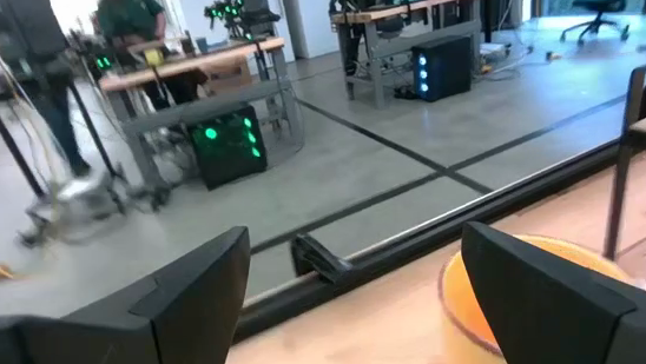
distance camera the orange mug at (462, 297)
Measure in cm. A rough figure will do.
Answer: 21 centimeters.
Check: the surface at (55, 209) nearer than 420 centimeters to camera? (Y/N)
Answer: Y.
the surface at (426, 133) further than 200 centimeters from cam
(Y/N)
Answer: Y.
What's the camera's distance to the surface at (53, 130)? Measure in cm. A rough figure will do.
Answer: 246 centimeters.
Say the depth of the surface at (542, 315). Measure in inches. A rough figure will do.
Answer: 3 inches.
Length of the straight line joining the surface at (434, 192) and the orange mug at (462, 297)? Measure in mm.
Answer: 1912 millimeters.
